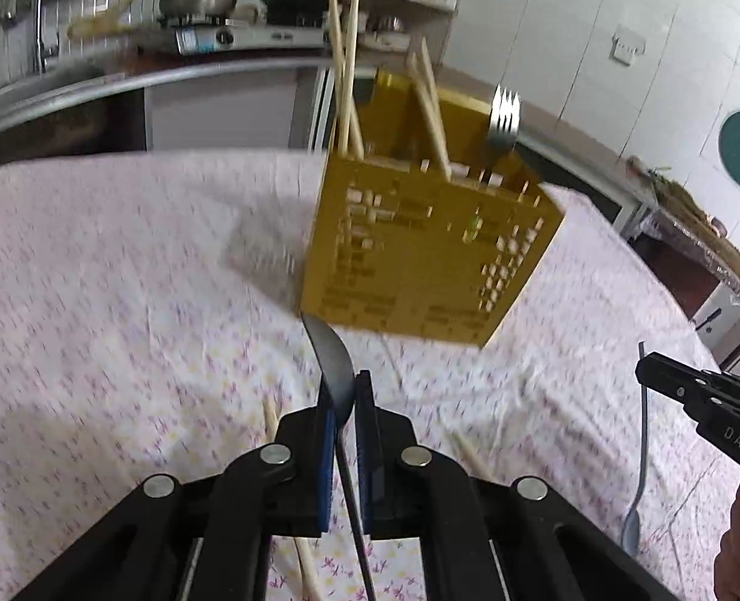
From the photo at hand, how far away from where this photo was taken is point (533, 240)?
0.22 m

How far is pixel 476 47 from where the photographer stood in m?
1.46

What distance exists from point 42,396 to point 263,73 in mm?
1097

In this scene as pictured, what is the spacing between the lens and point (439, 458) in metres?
0.08

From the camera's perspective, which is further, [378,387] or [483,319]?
[483,319]

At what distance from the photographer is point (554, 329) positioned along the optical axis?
0.33 m

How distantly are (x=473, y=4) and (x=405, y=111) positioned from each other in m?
1.77

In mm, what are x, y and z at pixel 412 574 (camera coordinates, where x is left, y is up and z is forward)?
(-25, -147, 161)

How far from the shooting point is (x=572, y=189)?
3.423 ft

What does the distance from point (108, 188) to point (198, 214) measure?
4.87 inches

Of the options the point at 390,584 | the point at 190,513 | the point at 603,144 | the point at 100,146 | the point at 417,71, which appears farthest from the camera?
the point at 603,144

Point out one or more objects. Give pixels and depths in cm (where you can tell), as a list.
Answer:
- dark spoon (331, 357): 11.6 cm
- fork (503, 118): 23.8 cm
- blue spoon (632, 532)
- yellow perforated holder (422, 264): 23.4 cm

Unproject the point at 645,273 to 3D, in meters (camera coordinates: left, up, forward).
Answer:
(-0.455, 0.041, 0.490)

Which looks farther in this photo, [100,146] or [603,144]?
[603,144]

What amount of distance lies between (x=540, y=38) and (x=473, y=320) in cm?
169.6

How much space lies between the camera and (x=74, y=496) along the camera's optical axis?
0.430 feet

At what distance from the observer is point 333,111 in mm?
1226

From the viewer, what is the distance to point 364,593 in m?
0.15
